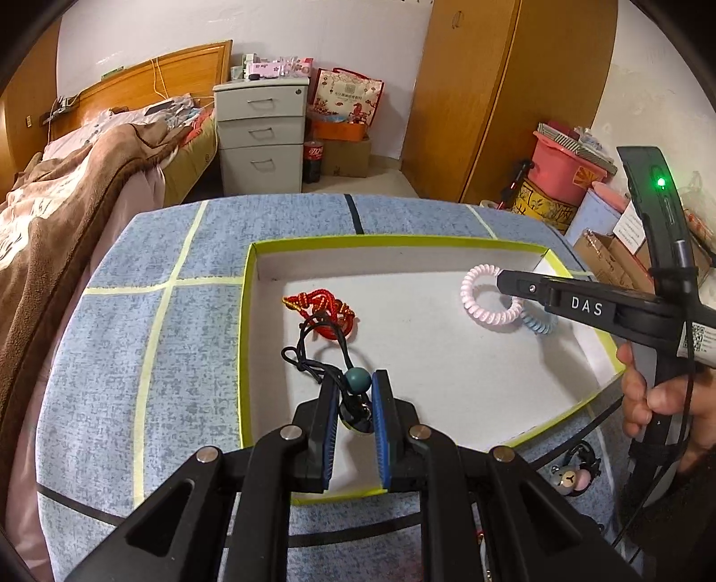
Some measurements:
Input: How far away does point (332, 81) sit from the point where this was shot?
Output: about 103.3 cm
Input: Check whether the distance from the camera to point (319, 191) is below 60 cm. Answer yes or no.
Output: no
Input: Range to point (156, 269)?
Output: about 18.4 cm
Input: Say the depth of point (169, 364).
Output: about 13.8 cm
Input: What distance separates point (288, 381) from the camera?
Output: about 14.5 cm
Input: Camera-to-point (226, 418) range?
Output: about 12.6 cm
